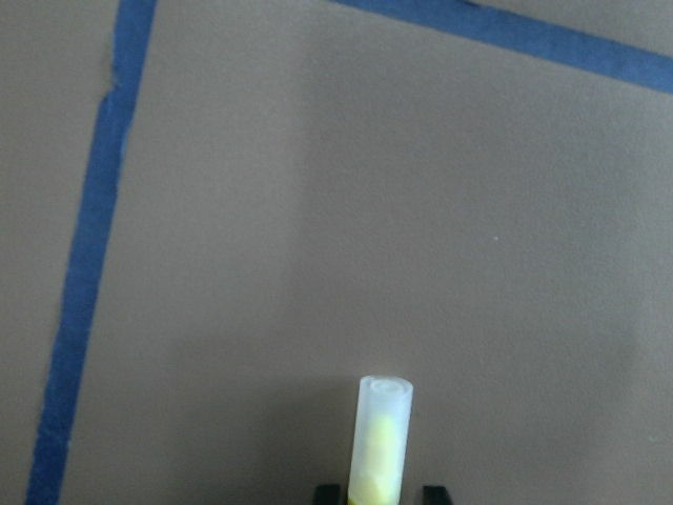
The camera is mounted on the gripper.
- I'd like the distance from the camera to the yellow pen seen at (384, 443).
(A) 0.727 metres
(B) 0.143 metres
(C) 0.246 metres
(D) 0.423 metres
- (B)
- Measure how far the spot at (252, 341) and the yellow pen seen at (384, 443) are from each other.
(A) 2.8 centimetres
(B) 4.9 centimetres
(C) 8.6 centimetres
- (B)
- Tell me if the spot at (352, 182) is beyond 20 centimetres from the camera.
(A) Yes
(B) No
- (B)
